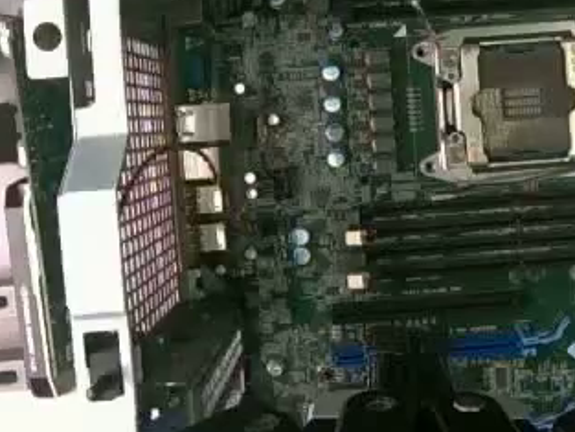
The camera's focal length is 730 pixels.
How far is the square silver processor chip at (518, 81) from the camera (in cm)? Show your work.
Real span ≈ 7.1 cm
Opposite edges: (515, 26), (525, 171)
Apparent span = √((525 − 515)² + (171 − 26)²) = 145 px
Depth = focal length × real span ÷ apparent span = 730 × 7.1 ÷ 145 = 35.7 cm
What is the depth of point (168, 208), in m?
0.304
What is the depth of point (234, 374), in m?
0.323
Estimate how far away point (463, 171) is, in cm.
35.4
